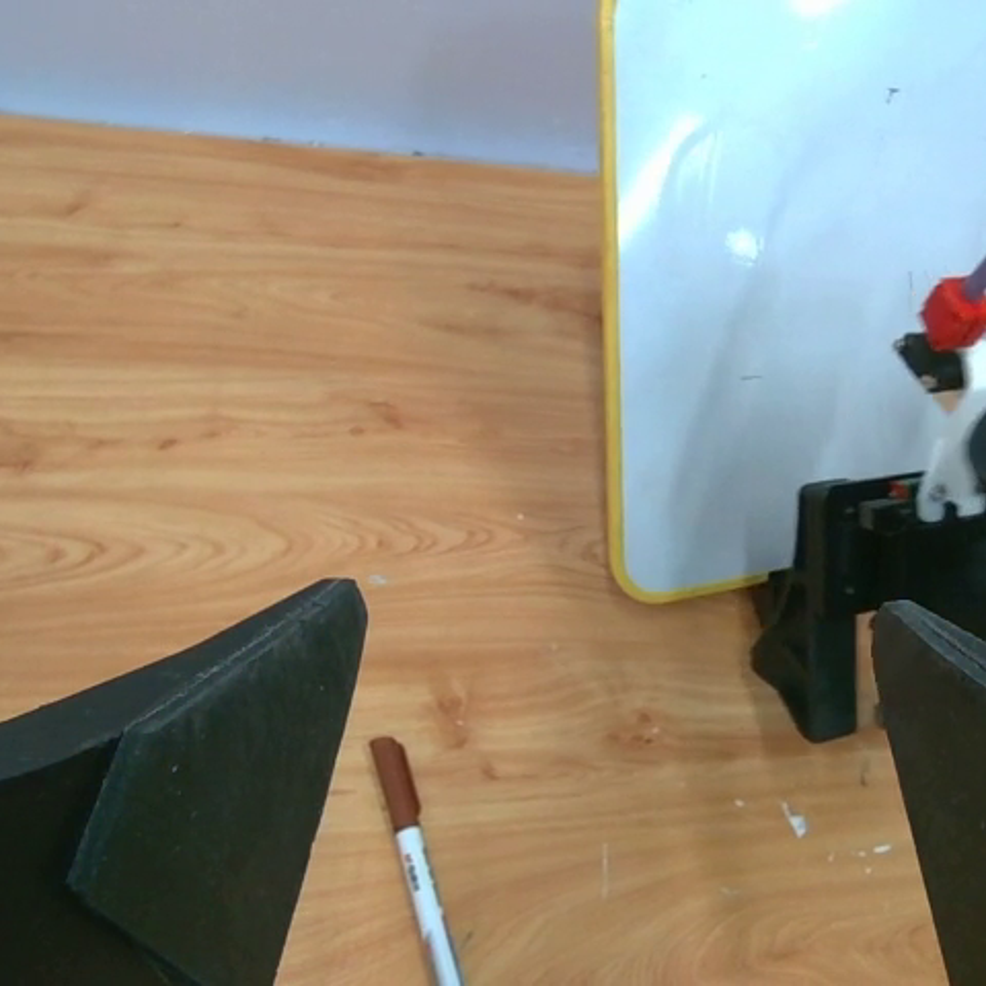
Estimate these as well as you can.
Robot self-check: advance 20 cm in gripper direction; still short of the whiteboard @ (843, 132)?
Yes.
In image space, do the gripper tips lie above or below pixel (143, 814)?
Above.
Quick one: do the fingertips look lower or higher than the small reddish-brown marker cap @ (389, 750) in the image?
Higher.
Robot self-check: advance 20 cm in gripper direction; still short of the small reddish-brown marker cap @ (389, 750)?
No.
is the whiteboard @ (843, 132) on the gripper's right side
Yes.
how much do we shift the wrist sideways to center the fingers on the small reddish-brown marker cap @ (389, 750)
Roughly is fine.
10 cm to the left.
